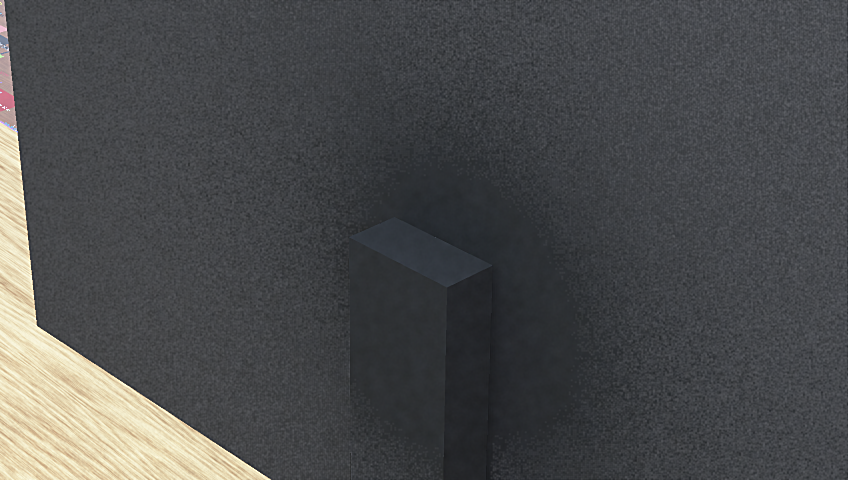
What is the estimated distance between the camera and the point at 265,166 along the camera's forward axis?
2.698ft

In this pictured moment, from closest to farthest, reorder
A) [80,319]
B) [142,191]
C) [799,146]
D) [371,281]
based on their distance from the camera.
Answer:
1. [799,146]
2. [371,281]
3. [142,191]
4. [80,319]

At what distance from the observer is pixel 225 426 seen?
919 millimetres

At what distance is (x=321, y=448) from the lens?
2.835 feet

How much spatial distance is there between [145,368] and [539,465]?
0.906 ft

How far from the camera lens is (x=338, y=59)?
29.97 inches

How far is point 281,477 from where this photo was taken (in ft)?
2.94

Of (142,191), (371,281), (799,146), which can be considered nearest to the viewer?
(799,146)

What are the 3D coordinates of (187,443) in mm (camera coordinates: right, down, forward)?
(-139, 120, 1113)

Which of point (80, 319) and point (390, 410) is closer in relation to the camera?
point (390, 410)

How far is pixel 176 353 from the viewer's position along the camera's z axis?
92.9 centimetres

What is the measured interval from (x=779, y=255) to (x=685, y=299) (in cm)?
4.9

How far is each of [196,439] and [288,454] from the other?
0.794ft

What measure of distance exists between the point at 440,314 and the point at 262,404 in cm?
18.9

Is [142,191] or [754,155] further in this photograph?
[142,191]

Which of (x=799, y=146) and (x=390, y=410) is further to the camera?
(x=390, y=410)

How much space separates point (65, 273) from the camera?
0.98 meters

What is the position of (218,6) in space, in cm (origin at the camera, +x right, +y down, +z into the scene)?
(-8.8, -10.0, 80.8)

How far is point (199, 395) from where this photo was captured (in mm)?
927

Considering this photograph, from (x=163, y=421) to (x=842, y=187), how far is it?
2.033 feet

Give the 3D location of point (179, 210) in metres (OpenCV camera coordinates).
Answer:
(-0.114, -0.014, 0.884)

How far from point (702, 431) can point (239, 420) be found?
0.29 m

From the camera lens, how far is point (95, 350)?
988 millimetres
